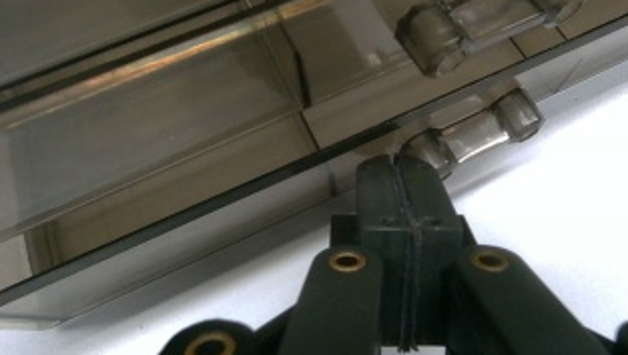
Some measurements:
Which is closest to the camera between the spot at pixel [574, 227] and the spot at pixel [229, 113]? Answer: the spot at pixel [229, 113]
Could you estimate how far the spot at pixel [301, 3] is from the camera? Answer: about 6.3 cm
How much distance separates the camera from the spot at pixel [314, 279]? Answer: about 6.7 cm
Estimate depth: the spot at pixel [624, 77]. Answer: about 12.8 cm
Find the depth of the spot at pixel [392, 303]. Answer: about 7.6 cm
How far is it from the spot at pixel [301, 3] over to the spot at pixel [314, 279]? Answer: about 4.1 cm
